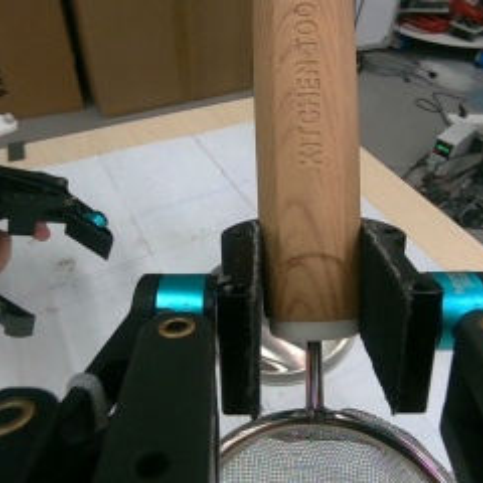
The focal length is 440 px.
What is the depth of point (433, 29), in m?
2.618
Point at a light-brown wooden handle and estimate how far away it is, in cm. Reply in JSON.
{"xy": [306, 95], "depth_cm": 10.1}
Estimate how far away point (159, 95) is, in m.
1.941
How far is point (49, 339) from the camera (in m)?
0.366
